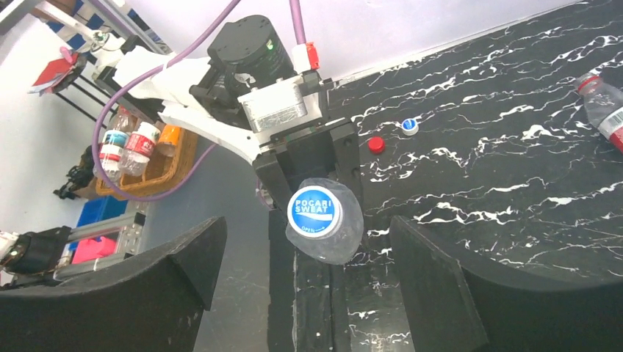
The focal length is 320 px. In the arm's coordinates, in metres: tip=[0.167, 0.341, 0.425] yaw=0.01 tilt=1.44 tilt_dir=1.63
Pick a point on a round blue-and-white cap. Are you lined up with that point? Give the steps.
Round blue-and-white cap: at (314, 207)
Where the gripper would land, going straight down: (413, 324)
Offset right in the image ≈ -0.005 m
Offset up in the image ≈ 0.018 m
Image right, in the arm's axes = (cos(yaw), sin(yaw)) = (cos(0.01), sin(0.01)) = (1.000, 0.010)
Image up, in the arm's axes = (-sin(yaw), cos(yaw)) = (-0.010, 1.000)
Move = offset right × image right + offset up × image up = -0.005 × (1.000, 0.010) + 0.018 × (-0.010, 1.000) = (-0.005, 0.018) m
Target = tip + move = (0.167, 0.341) + (-0.005, 0.018) = (0.162, 0.359) m
Length of the move = √((-0.005)² + 0.018²) = 0.019 m
Lined up (within 0.02 m)? 0.019 < 0.02, so yes
